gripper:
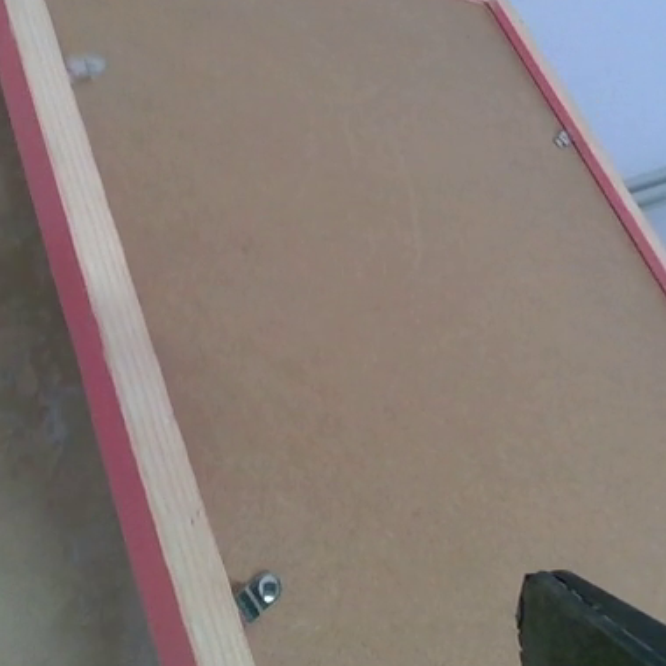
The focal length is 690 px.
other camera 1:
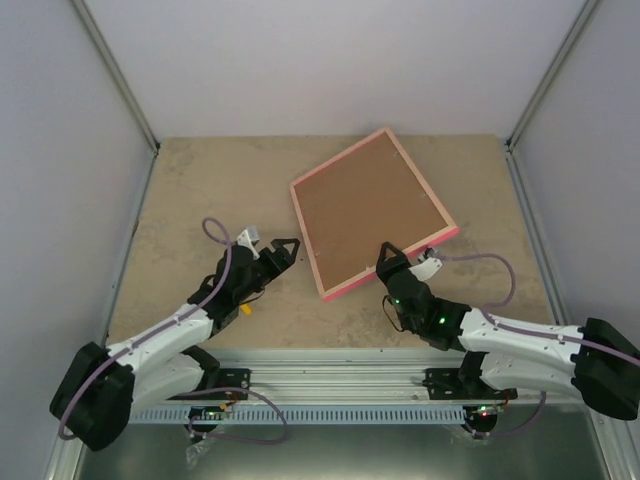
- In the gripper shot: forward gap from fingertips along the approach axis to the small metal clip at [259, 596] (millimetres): 62
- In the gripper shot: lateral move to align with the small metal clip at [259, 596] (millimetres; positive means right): +5
